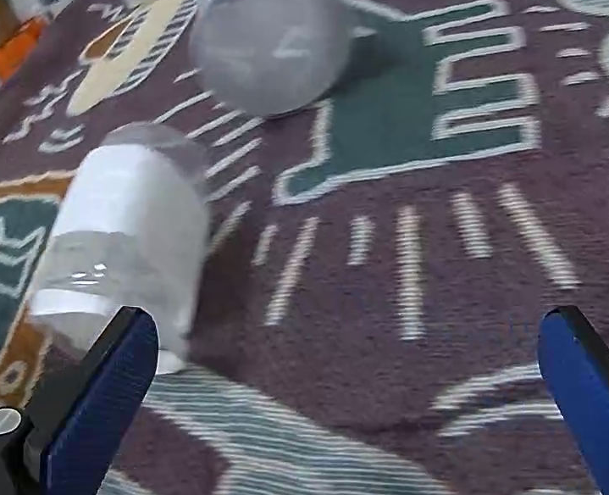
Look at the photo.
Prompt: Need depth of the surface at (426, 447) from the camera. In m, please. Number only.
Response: 0.162

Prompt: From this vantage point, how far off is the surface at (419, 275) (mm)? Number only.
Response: 200

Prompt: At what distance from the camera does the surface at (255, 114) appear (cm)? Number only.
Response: 27.9

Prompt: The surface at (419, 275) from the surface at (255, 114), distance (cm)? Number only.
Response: 13.6

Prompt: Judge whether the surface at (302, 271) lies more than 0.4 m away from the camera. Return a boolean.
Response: False

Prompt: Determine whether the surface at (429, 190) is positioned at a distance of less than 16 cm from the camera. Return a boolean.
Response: False

